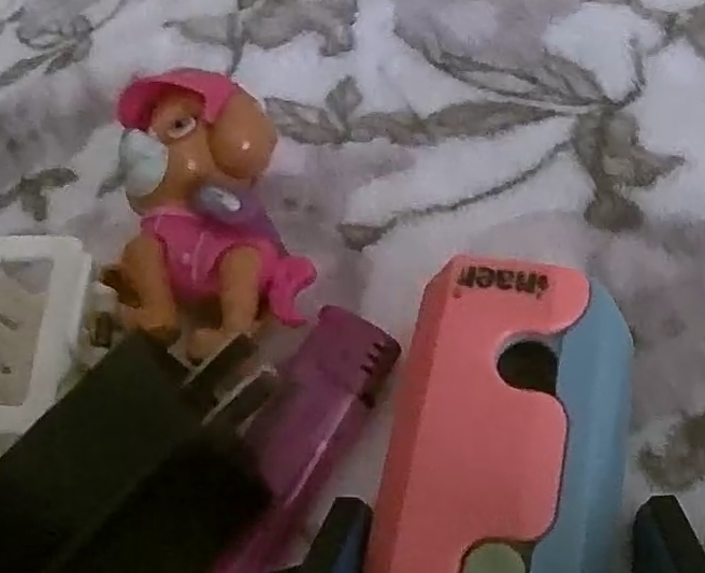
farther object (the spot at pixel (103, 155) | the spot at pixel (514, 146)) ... spot at pixel (103, 155)
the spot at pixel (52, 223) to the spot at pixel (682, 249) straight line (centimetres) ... 17.8
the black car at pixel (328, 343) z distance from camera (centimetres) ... not in frame
